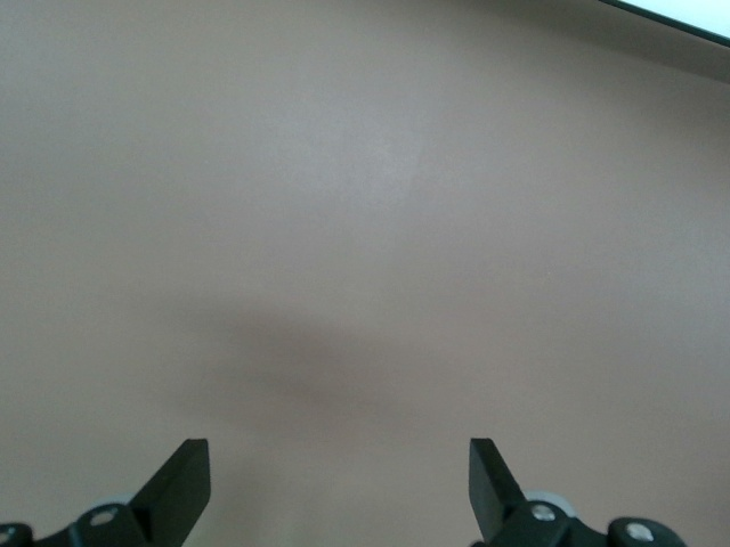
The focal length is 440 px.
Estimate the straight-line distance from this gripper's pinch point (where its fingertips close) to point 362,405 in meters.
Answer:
0.48

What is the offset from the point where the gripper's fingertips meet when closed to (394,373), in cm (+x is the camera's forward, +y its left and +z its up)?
(46.2, -4.6, -7.2)

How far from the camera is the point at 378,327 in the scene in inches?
24.38

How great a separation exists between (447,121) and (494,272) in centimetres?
21.6

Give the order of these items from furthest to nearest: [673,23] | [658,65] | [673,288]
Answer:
1. [673,288]
2. [658,65]
3. [673,23]

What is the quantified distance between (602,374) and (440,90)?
0.46m

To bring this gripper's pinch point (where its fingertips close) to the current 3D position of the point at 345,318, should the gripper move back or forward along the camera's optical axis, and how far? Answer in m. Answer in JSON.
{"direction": "forward", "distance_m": 0.452}

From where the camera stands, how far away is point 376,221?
603 mm

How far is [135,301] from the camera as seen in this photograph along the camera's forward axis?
1.969ft

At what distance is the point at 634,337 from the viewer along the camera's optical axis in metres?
0.63

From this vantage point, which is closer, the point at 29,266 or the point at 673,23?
the point at 673,23

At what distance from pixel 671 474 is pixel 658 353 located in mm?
190

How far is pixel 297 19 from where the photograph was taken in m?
0.56

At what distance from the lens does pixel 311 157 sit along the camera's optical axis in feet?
1.93

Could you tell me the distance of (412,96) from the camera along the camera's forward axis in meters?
0.58

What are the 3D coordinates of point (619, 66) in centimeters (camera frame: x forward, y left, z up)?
(58.6, -33.7, 28.4)

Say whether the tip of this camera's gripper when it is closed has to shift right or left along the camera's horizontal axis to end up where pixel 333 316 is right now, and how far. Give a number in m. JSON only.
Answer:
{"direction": "left", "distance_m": 0.038}

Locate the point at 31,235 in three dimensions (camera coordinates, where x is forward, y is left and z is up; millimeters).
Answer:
(585, 450, 58)

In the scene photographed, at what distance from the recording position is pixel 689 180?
60.9 centimetres

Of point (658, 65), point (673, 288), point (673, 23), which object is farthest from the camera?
point (673, 288)

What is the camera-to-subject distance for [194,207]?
0.59 meters

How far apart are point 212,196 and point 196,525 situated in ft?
1.56

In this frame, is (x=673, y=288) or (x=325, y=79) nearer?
(x=325, y=79)

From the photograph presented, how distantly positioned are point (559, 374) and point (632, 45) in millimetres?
459

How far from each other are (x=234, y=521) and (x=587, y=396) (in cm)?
54.7

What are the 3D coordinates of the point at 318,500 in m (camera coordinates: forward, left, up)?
(0.642, 0.073, -0.325)
